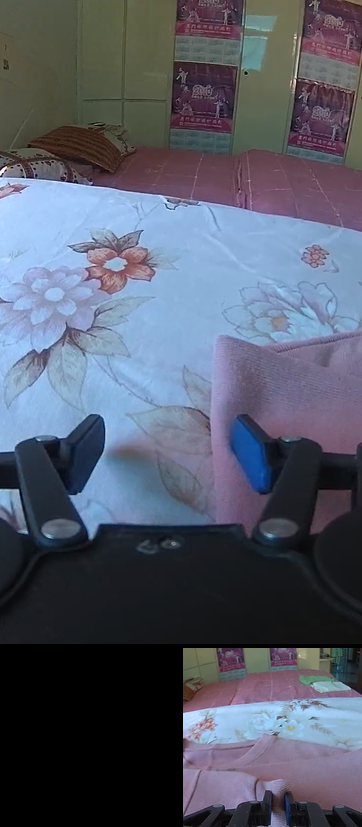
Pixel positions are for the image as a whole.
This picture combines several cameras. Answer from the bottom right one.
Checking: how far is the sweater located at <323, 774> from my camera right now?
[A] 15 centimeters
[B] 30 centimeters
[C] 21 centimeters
C
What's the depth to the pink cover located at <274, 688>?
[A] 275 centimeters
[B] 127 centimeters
B
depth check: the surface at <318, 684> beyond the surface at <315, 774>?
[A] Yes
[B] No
A
